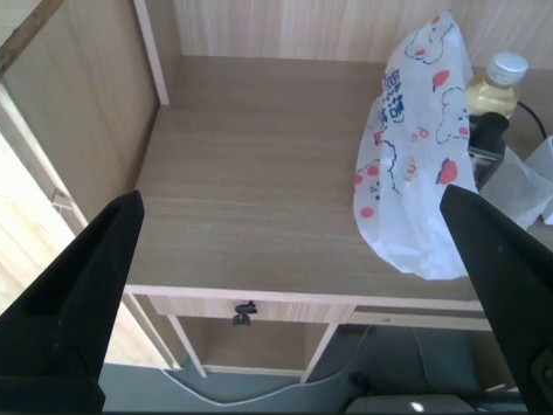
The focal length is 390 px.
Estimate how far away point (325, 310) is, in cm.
54.0
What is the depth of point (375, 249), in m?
0.470
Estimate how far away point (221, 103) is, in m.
0.660
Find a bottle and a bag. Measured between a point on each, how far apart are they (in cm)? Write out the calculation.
Bottle: pixel (492, 92), depth ~ 46.0 cm
Bag: pixel (414, 159), depth ~ 45.4 cm
Offset across the image ~ 12.7 cm
Depth offset = 46.0 - 45.4 = 0.6 cm
Total distance = sqrt(offset across the image**2 + depth offset**2) = sqrt(12.7**2 + 0.6**2) = 12.7 cm
